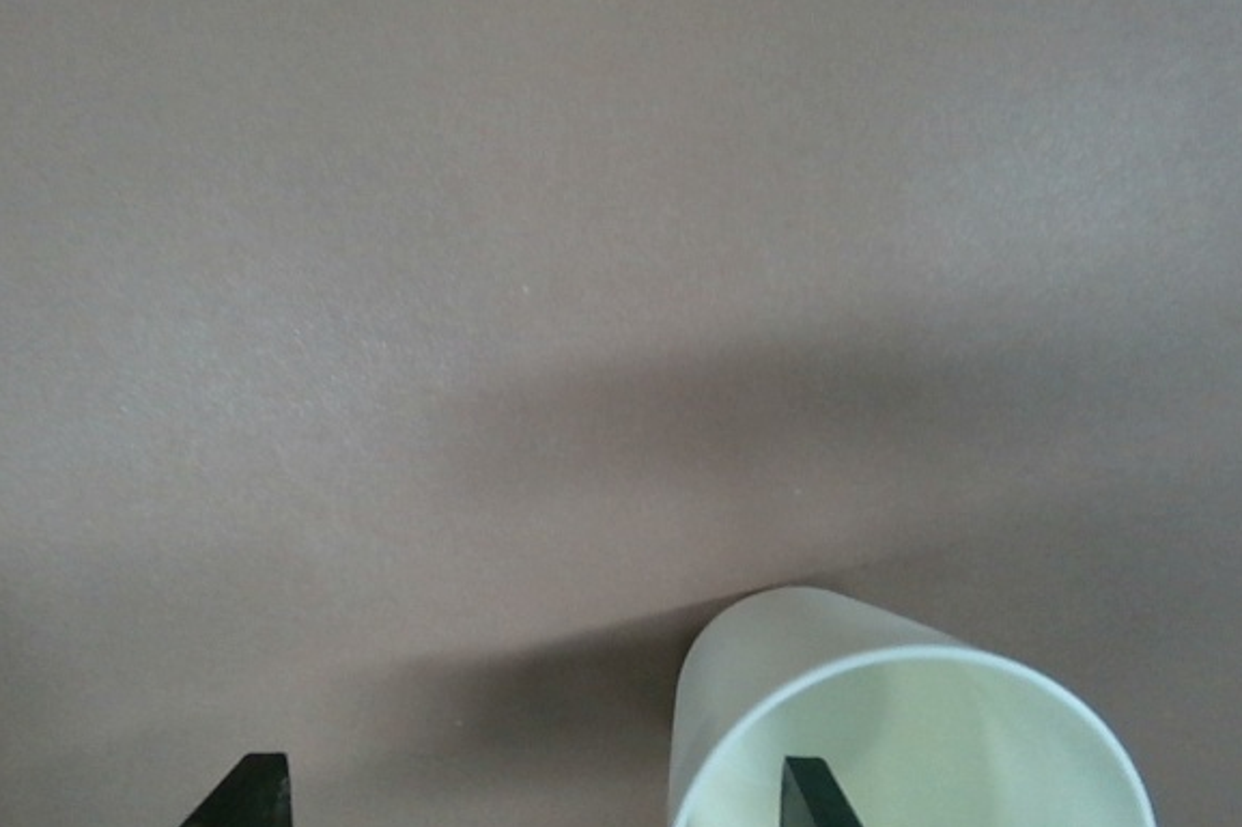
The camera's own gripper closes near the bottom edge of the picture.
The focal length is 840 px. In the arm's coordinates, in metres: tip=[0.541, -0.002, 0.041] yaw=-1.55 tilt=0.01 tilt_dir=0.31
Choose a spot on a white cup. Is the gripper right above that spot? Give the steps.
White cup: pixel (971, 763)
Where the gripper would land: (548, 716)
Offset right in the image ≈ 0.094 m
Offset up in the image ≈ -0.001 m
Image right, in the arm's axes = (cos(yaw), sin(yaw)) = (cos(-1.55), sin(-1.55)) = (0.021, -1.000)
Image up, in the arm's axes = (-sin(yaw), cos(yaw)) = (1.000, 0.021)
Move = offset right · image right + offset up · image up = 0.094 · (0.021, -1.000) + (-0.001) · (1.000, 0.021) = (0.001, -0.094) m
Target = tip + move = (0.541, -0.002) + (0.001, -0.094) = (0.542, -0.096) m
Distance to move = √(0.001² + (-0.094)²) = 0.094 m
Lined up (within 0.02 m)? 0.094 ≥ 0.02, so no
